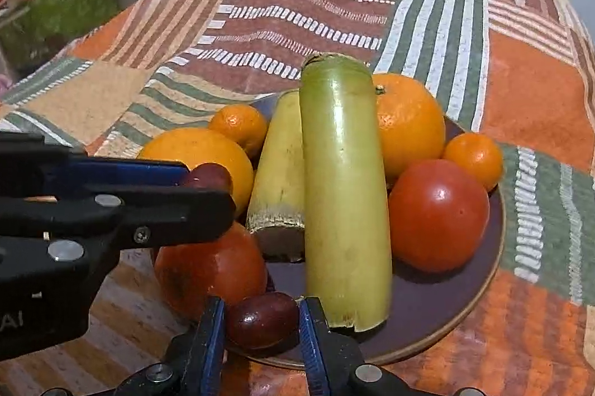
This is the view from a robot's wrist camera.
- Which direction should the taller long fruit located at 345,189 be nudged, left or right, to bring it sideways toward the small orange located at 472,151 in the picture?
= right
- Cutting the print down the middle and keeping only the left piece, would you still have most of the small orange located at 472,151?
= no
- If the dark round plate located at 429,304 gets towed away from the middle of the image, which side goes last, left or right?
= left
